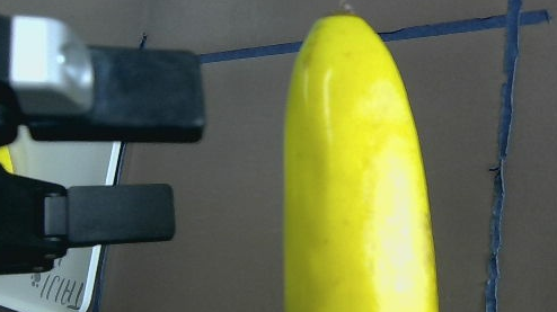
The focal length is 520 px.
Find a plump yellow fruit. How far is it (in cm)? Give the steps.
Position in the image: (360, 278)
Opposite edges: (285, 243), (431, 239)
Size in pixels = √((431 - 285)² + (243 - 239)²) = 146 px
Actual size ≈ 3.3 cm
Distance from the camera = focal length × actual size / size in pixels = 520 × 3.3 / 146 = 11.8 cm
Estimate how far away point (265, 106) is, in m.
0.48
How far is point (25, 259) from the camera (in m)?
0.21
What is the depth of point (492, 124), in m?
0.38
